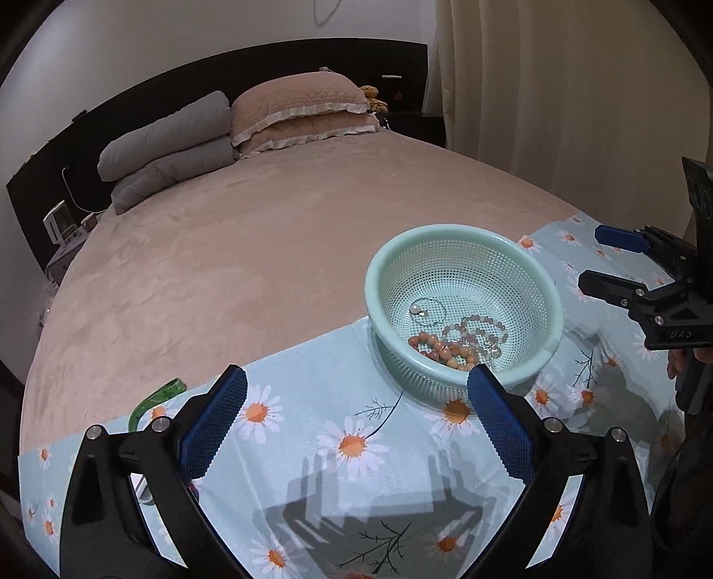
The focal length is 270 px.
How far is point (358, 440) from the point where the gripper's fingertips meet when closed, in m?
0.134

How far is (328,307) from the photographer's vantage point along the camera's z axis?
0.340 metres

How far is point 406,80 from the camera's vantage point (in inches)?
55.48

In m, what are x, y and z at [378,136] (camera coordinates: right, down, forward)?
(0.096, -0.665, 1.058)

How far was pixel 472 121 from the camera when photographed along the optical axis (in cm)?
122.7

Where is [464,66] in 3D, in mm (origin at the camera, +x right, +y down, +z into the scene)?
(587, -1210, 1027)

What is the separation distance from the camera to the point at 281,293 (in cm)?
36.0

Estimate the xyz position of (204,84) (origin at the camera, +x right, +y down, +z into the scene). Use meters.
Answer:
(-0.794, -1.078, 0.970)

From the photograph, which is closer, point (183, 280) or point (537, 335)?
point (537, 335)

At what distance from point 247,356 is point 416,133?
1593 millimetres

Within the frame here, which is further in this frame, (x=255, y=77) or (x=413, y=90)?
(x=413, y=90)

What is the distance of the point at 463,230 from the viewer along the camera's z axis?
315 millimetres

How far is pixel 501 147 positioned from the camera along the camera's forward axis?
3.829 feet

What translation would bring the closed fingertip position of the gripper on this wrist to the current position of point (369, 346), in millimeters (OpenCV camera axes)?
(15, 26, 164)

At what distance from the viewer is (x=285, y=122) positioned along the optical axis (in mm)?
1030

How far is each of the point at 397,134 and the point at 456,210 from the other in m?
0.815

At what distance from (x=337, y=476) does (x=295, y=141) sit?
48.70 inches

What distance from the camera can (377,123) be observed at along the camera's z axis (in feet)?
3.759

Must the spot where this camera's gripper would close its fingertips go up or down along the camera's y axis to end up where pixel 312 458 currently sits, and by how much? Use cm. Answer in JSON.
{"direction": "down", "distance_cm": 11.4}

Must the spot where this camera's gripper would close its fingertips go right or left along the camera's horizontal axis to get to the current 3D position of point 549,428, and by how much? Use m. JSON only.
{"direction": "right", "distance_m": 0.058}

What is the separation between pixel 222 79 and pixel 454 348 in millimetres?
1601

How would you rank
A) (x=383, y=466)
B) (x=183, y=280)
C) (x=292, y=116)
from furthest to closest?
(x=292, y=116) > (x=183, y=280) > (x=383, y=466)

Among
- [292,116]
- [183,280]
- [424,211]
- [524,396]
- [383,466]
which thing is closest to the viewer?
[383,466]

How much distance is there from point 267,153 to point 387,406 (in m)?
1.114

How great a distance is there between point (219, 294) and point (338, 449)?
0.273 metres

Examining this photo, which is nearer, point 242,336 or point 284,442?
point 284,442

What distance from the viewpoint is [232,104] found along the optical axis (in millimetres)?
1015
